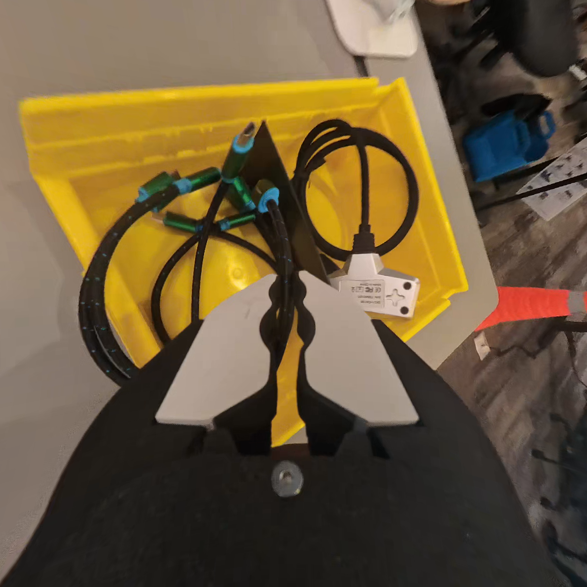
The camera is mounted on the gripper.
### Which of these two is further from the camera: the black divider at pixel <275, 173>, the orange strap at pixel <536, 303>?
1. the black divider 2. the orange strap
2. the orange strap

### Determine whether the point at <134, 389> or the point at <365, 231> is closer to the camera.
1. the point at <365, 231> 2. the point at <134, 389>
2. the point at <134, 389>

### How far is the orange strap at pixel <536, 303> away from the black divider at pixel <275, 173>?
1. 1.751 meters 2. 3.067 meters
1. 1.751 meters

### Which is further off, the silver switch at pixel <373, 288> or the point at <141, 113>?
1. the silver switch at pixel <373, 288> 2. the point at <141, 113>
1. the silver switch at pixel <373, 288>

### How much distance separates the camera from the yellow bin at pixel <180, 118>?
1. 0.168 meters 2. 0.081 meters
1. 0.168 meters

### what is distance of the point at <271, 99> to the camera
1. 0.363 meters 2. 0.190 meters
2. 0.190 meters

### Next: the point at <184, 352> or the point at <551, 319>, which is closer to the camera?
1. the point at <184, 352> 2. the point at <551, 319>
1. the point at <184, 352>

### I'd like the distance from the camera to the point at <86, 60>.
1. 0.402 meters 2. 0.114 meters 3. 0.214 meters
3. 0.214 meters

